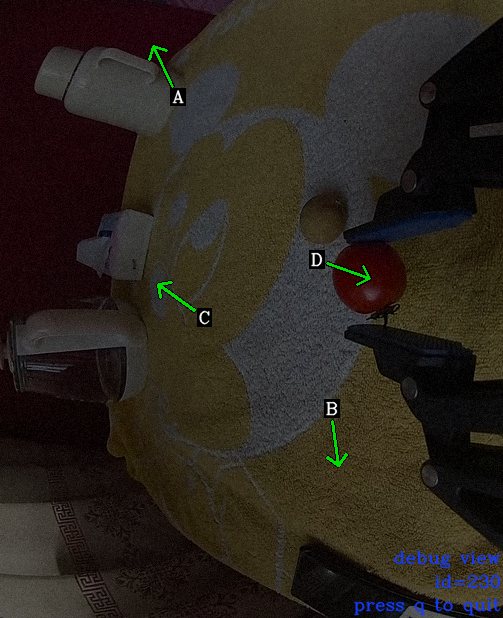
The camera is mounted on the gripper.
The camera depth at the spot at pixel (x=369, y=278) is 101 millimeters.
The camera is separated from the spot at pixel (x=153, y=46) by 747 millimeters.
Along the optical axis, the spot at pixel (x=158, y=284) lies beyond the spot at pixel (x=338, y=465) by 183 millimeters.
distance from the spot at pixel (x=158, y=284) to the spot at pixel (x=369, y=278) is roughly 286 millimeters
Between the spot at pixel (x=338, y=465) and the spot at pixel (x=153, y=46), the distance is 1298 millimeters.
